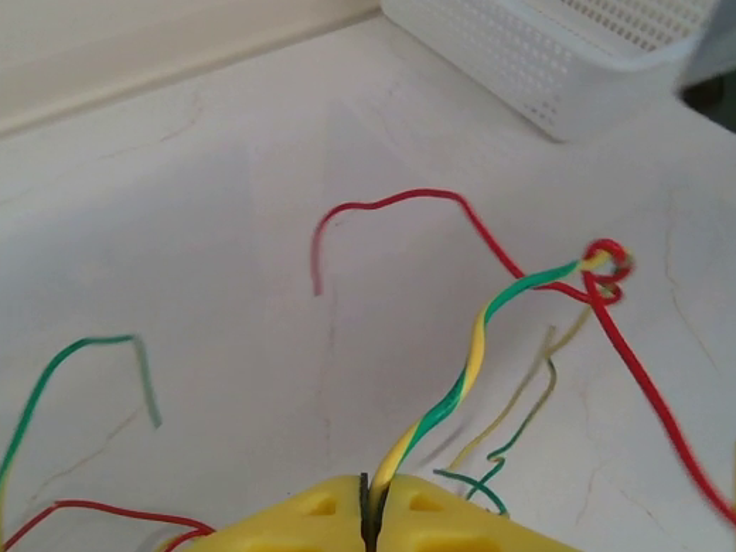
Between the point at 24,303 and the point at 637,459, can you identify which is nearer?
the point at 637,459

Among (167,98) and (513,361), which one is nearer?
(513,361)

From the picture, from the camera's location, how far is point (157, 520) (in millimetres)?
279

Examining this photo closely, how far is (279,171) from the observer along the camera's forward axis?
1.496 feet

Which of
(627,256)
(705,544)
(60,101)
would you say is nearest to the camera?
(705,544)

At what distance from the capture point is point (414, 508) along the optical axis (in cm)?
7.9

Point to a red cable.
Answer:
(395, 198)

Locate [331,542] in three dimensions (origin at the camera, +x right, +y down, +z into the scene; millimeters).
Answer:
(-5, 34, 69)

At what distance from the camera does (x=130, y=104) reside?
0.494m

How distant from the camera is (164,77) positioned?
53.8 cm

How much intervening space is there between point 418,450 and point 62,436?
0.655ft

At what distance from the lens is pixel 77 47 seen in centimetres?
47.6

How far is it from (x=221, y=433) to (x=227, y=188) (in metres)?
0.203

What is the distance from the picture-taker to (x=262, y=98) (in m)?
0.518

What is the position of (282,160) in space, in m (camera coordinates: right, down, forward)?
(-0.071, -0.095, 0.465)

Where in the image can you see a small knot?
[605, 259]

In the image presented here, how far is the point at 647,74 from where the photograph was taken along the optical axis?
0.466 meters

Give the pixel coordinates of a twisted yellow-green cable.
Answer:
[472,371]

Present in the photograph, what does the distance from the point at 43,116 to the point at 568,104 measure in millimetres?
449

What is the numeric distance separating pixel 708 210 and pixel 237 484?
440mm
